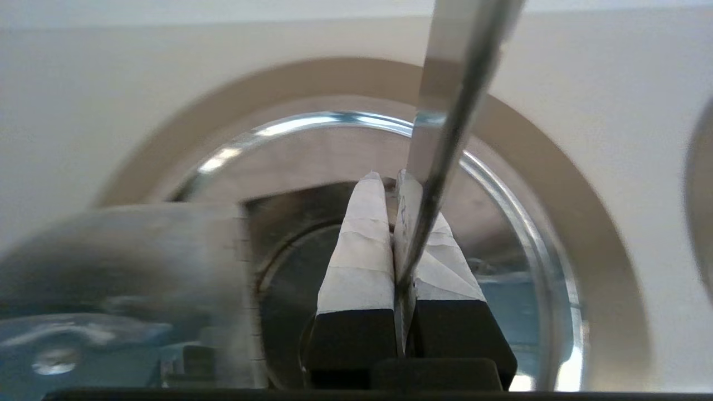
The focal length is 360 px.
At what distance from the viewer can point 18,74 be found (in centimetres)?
25.4

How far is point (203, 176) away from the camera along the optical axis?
0.221 metres

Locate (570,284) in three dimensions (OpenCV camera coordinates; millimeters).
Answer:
(119, 44, 200)

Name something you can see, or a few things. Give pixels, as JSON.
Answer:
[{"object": "wide bronze-grey ring", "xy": [606, 268]}, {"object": "handle", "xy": [456, 101]}]

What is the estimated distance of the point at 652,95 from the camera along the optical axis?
0.238 m

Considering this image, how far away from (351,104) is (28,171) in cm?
21.0

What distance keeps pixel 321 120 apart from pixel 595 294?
19.0 centimetres

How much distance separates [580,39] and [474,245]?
0.170 metres

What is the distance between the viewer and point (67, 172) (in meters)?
0.226

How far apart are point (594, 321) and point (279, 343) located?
0.167 meters

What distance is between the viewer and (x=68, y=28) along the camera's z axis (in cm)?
26.6

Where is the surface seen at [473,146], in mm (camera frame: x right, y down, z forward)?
(72, -36, 224)

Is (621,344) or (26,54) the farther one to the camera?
(26,54)

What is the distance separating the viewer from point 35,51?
0.261 meters

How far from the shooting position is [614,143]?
228 millimetres

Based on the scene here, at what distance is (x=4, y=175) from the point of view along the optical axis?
0.742 feet
